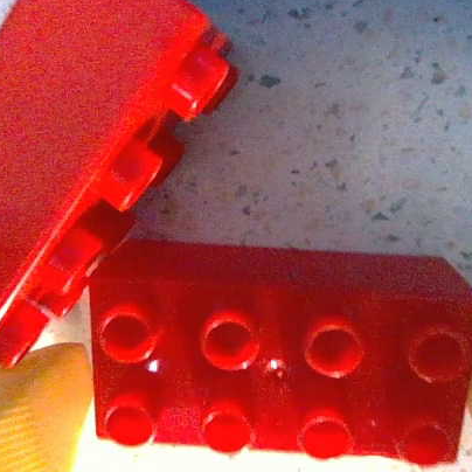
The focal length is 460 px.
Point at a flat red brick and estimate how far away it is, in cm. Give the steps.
Position in the image: (285, 361)
Endpoints: (274, 450), (288, 250)
Size in the image = √((288 − 274)² + (450 − 250)²) = 200 px
Real size ≈ 3.4 cm
Depth = focal length × real size / size in the image = 460 × 3.4 / 200 = 7.8 cm
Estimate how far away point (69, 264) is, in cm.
6.6
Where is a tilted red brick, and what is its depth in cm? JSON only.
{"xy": [48, 146], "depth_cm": 5.6}
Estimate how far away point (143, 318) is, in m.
0.070
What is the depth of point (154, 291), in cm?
7.3
